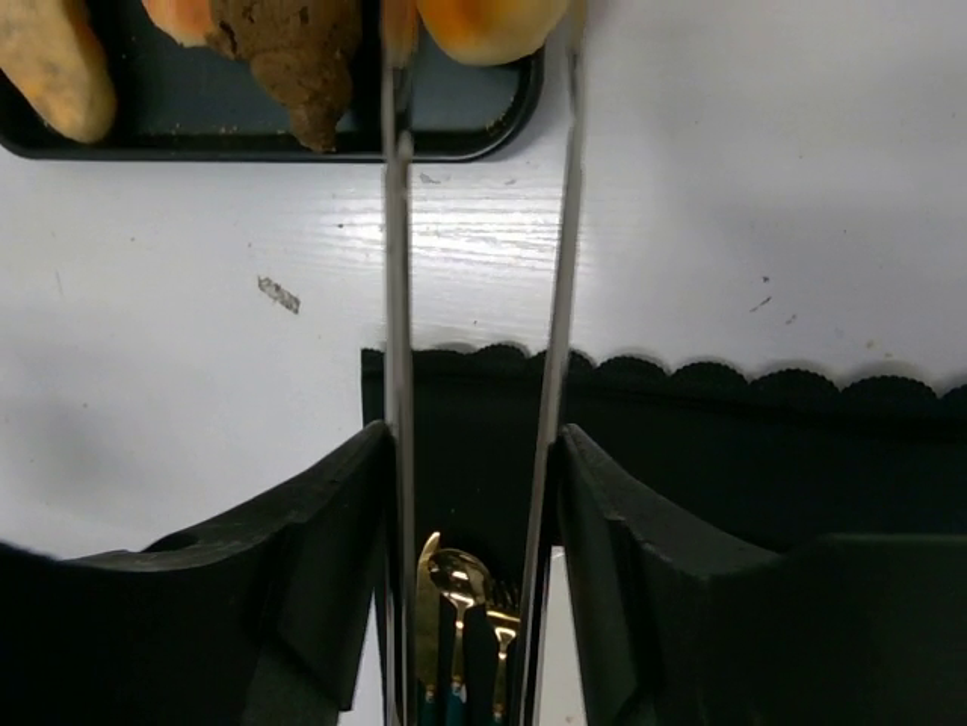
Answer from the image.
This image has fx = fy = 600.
sideways alignment to the tray located at (192,105) ... left: 6.5 inches
sideways alignment to the bread located at (52,53) ... left: 9.1 inches
the bread located at (52,53) depth along approach from fingertips ... 9.4 inches
